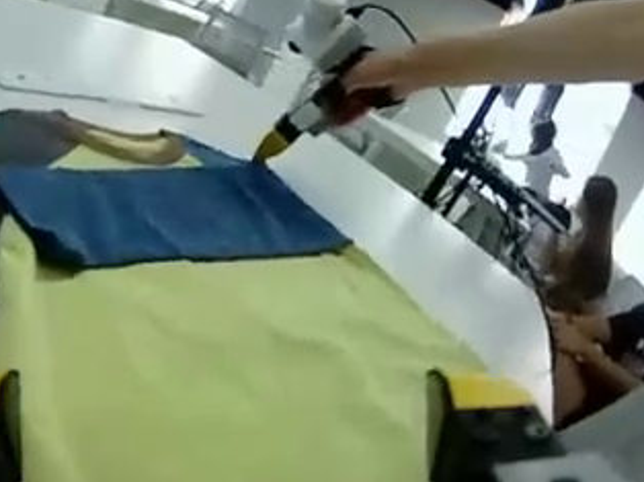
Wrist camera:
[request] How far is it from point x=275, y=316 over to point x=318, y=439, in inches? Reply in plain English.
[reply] The distance separating point x=275, y=316 and point x=318, y=439 is roughly 3.5 inches.
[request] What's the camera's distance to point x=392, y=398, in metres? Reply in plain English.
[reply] Point x=392, y=398 lies at roughly 0.265 metres from the camera.
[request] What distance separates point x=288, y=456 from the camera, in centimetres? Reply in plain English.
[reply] The distance between the lens and point x=288, y=456 is 18.2 centimetres.
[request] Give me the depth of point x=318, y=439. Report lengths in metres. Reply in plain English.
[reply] Seen from the camera, point x=318, y=439 lies at a depth of 0.202 metres.
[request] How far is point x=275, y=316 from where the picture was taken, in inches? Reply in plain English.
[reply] Point x=275, y=316 has a depth from the camera of 10.6 inches.
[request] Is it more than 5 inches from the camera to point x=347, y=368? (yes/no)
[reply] yes
